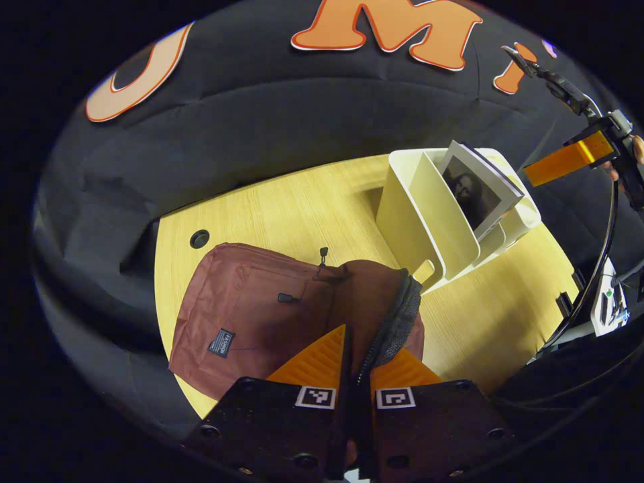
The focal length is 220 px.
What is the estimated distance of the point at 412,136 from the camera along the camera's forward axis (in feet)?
1.65

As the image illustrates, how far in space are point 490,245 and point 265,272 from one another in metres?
0.43

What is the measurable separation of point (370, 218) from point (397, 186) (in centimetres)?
16.0

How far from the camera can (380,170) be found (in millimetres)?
582

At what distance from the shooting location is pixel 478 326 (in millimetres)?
327

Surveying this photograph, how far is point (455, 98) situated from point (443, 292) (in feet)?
1.81

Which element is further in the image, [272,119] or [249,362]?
[272,119]

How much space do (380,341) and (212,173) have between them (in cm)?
49.6

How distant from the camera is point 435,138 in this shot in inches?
20.67

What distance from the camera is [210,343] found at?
0.25m

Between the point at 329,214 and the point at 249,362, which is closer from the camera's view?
the point at 249,362

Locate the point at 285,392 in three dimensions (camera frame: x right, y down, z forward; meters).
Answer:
(-0.016, 0.064, 0.062)

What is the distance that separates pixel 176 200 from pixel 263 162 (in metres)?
0.26

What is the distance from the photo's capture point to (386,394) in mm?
60

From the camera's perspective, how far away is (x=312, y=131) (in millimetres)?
412

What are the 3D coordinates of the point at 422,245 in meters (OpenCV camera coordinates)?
(0.159, 0.007, 0.312)

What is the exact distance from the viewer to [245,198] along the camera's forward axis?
53.4 centimetres

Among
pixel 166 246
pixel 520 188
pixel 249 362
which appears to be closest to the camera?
pixel 249 362

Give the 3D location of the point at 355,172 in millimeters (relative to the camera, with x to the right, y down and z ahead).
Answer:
(91, -222, 575)

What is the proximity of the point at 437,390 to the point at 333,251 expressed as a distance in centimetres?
39.0

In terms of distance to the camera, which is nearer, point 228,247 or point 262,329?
point 262,329

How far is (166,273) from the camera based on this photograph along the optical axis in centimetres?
42.4

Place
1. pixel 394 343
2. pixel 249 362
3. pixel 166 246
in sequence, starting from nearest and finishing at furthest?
pixel 394 343 → pixel 249 362 → pixel 166 246
